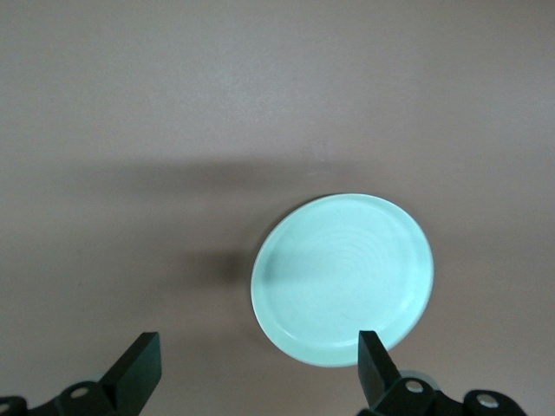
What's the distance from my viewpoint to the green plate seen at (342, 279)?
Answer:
About 34.9cm
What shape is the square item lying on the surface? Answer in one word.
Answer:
Round
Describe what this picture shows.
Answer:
A pale turquoise plate lies on a plain greyish-brown surface, with two black gripper fingers reaching in from the bottom edge.
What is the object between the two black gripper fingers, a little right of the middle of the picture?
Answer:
It is a round plate.
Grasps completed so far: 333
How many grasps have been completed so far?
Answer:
333 grasps have been completed so far.
